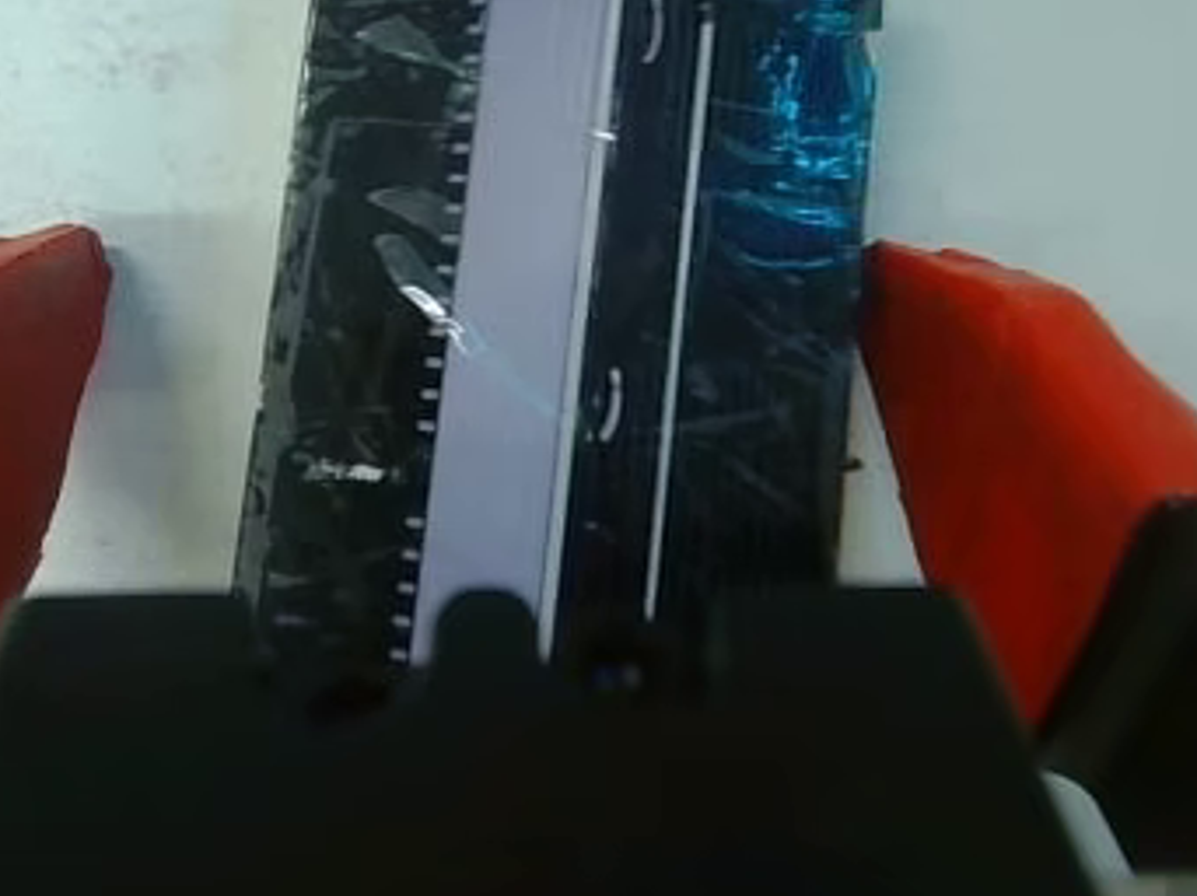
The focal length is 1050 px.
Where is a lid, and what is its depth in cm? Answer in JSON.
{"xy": [565, 288], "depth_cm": 9.6}
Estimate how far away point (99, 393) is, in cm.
12.2
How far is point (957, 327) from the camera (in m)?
0.098
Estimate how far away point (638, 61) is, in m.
0.098
